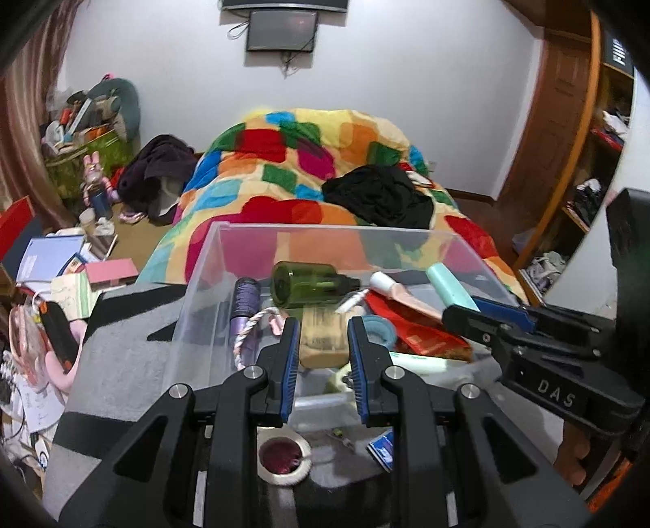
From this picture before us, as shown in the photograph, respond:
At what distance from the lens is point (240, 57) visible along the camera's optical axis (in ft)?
3.50

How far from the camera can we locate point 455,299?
15.3 cm

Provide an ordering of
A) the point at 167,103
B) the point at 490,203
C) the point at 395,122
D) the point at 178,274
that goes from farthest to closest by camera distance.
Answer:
the point at 490,203, the point at 395,122, the point at 167,103, the point at 178,274

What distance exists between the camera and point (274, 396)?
0.07 m

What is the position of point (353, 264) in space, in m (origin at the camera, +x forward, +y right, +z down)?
(0.256, 0.029, 0.003)

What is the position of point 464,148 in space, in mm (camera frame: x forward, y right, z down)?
(1725, 1179, -962)

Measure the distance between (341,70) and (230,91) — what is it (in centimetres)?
70.9

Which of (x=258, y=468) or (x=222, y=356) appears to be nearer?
(x=258, y=468)

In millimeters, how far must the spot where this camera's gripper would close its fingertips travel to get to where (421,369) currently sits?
83

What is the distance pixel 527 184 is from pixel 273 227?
7.640 ft

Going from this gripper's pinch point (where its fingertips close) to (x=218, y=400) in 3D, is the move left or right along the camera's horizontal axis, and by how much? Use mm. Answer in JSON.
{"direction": "left", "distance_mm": 32}

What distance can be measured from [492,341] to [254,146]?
0.74m

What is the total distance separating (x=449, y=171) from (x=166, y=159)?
2.07 meters

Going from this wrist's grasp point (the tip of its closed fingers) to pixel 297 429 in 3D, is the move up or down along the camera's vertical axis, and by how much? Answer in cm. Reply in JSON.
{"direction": "down", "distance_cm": 7.3}

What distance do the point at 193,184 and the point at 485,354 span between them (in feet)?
2.49

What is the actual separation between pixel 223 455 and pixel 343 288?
0.677 ft

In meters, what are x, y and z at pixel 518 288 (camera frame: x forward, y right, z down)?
(0.471, 0.468, 0.063)

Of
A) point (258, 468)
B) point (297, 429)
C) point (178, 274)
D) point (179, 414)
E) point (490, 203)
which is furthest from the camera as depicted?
point (490, 203)

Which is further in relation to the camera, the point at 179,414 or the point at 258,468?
the point at 258,468

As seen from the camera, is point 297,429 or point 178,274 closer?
point 297,429

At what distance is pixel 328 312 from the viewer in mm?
127

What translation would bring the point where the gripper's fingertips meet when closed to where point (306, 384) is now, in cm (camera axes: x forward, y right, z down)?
(4.7, -1.4, 6.1)

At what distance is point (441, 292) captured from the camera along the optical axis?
162 mm

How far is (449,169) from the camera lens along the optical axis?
1.87m

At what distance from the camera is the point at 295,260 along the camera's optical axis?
0.24 m

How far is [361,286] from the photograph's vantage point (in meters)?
0.27

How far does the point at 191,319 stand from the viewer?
0.423ft
